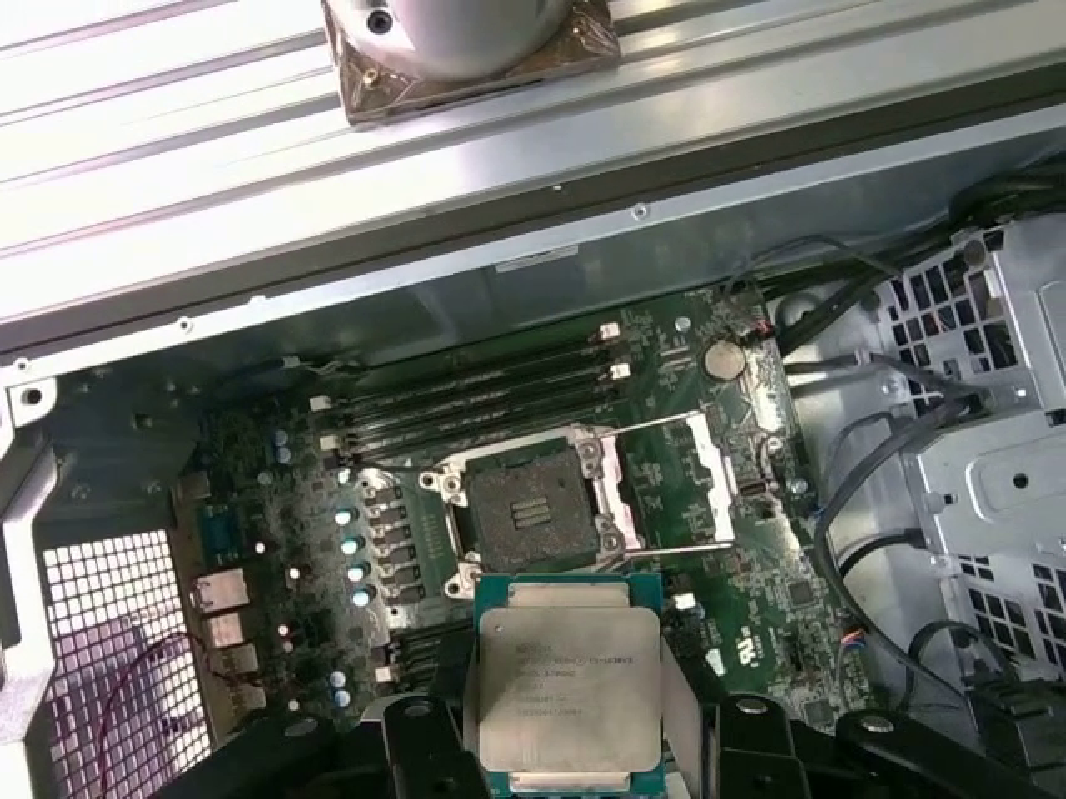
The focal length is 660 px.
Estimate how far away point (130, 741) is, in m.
0.245
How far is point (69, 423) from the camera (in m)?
0.217
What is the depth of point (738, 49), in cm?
37.5
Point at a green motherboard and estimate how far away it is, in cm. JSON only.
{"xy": [623, 440], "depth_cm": 33.6}
